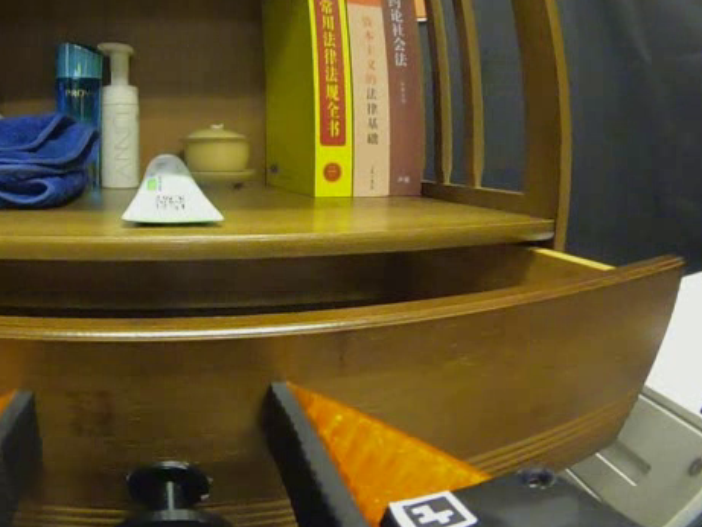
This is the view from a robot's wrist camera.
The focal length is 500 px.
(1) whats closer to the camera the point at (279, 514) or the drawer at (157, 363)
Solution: drawer at (157, 363)
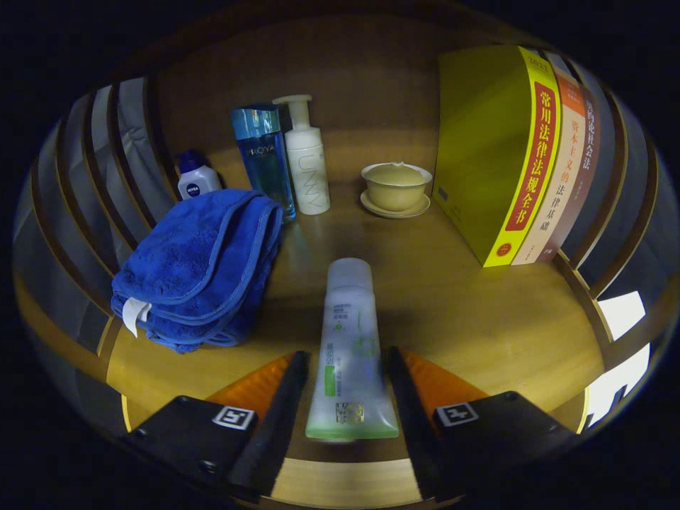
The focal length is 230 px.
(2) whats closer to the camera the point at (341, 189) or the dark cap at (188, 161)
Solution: dark cap at (188, 161)
